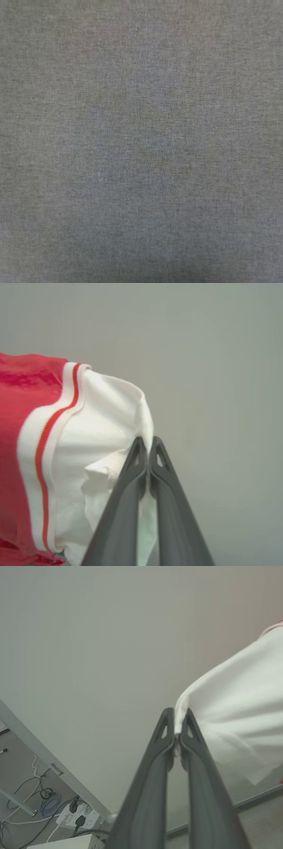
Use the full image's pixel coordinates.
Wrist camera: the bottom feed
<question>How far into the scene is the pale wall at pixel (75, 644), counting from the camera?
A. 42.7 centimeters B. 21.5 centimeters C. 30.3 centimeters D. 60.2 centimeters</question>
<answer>C.</answer>
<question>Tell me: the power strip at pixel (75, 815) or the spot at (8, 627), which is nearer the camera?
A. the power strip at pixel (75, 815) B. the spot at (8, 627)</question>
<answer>B.</answer>
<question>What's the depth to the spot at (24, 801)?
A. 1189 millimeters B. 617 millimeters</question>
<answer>A.</answer>
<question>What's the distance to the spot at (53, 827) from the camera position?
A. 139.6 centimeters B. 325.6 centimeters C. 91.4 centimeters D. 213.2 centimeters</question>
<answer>C.</answer>
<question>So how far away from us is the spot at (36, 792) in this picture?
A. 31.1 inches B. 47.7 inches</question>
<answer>B.</answer>
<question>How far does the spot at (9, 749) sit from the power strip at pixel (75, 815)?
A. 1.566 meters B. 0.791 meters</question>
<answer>A.</answer>
